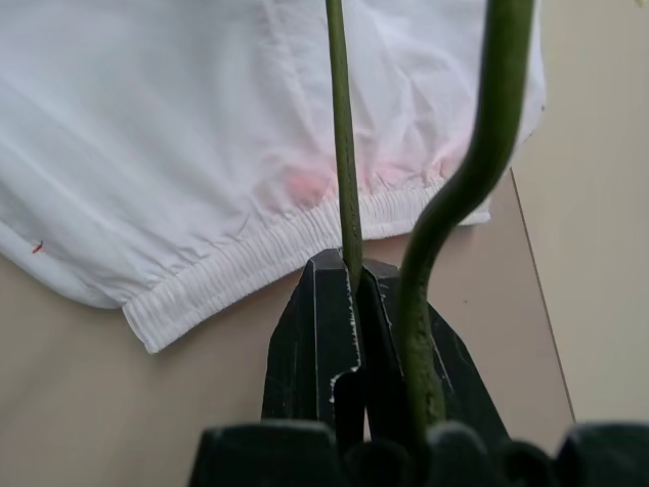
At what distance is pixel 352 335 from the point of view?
0.204 feet

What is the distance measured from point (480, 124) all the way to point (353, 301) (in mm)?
34

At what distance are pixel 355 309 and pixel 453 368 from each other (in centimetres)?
1.7

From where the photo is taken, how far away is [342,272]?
7.5 centimetres

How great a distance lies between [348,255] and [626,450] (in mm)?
52

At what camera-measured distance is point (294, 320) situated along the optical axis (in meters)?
0.067

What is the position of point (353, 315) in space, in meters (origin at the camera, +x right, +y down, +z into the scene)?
(0.005, 0.012, 0.065)

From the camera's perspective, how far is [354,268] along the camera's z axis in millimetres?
80

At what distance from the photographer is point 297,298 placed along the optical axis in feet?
0.240

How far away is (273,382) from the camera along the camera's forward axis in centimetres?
6.0

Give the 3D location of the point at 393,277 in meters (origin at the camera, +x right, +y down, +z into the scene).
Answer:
(0.012, 0.006, 0.073)

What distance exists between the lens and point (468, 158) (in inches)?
2.37

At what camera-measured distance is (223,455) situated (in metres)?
0.047

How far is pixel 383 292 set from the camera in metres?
0.070

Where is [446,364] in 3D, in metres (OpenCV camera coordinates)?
(0.018, 0.018, 0.061)

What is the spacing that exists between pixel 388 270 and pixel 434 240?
0.67 inches
